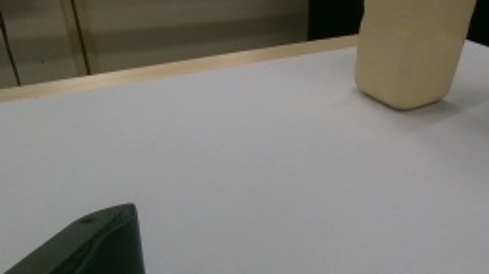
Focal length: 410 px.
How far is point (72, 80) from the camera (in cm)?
47.1
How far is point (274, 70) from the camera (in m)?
0.481
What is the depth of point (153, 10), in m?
1.470
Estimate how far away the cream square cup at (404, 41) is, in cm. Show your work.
True size: about 9.5 cm
Edge pixels: (360, 34), (459, 51)
Size in pixels = sqrt((459 - 360)^2 + (51 - 34)^2) = 100 px
Depth = focal length * true size / size in pixels = 410 * 9.5 / 100 = 39.0 cm
